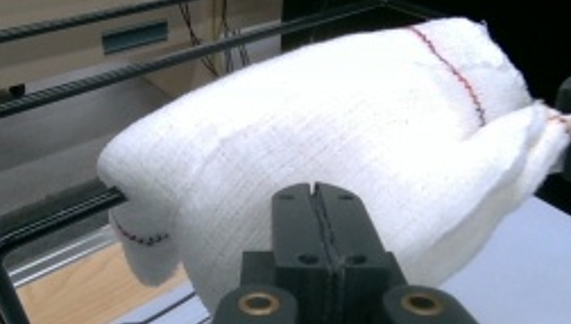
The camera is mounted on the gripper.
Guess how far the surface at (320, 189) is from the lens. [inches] 4.1 in
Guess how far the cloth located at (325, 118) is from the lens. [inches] 4.7 in
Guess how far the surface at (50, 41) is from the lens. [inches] 50.9 in
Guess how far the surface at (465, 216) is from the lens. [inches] 5.2 in
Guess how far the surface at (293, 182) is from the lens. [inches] 4.5 in
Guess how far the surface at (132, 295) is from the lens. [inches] 16.7 in
